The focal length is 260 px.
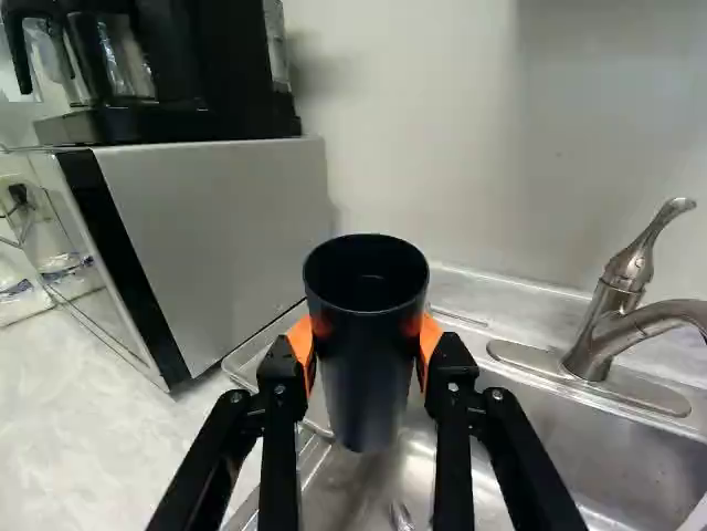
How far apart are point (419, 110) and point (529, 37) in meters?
0.17

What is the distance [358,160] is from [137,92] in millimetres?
358

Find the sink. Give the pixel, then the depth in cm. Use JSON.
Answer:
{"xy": [624, 448], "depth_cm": 35.1}

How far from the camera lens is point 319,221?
0.53 metres

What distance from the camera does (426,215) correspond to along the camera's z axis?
0.52 m

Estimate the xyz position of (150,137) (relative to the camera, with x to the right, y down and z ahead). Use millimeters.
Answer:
(-231, -151, 283)

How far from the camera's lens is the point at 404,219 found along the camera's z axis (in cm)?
54.9

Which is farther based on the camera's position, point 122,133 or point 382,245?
point 122,133

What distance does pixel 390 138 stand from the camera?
495 mm

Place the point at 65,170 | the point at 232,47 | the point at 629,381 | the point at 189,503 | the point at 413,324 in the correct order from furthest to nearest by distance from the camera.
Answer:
the point at 629,381, the point at 232,47, the point at 65,170, the point at 413,324, the point at 189,503

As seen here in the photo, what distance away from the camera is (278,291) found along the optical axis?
1.570ft

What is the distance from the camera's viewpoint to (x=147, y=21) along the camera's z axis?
1.019 ft

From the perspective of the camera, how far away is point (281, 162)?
41.1 centimetres

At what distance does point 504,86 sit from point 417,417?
22.38 inches

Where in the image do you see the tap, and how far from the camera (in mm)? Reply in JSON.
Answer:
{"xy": [619, 288], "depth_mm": 319}

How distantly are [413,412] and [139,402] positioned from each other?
1.429 feet

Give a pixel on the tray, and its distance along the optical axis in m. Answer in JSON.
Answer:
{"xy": [245, 363], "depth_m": 0.422}

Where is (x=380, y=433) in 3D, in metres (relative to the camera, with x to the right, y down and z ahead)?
(0.011, 0.099, 0.167)

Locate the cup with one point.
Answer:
(370, 389)

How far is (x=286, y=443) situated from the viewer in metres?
0.10

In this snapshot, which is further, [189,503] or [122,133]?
[122,133]
